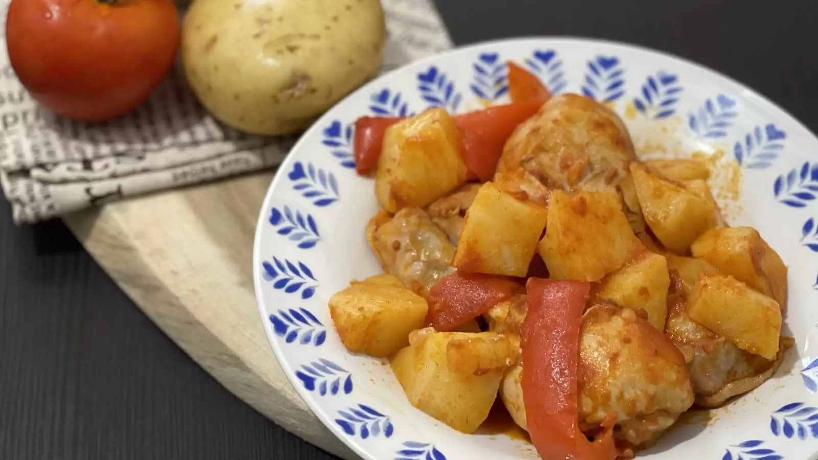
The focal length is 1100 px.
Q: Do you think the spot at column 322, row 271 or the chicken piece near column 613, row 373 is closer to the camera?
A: The chicken piece near column 613, row 373.
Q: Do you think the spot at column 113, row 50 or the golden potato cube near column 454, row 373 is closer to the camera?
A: The golden potato cube near column 454, row 373.
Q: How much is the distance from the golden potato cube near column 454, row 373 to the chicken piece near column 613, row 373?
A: 6.5 centimetres.
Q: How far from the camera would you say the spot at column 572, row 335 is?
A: 45.0 centimetres.
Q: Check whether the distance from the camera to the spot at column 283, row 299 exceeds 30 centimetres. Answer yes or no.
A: Yes.
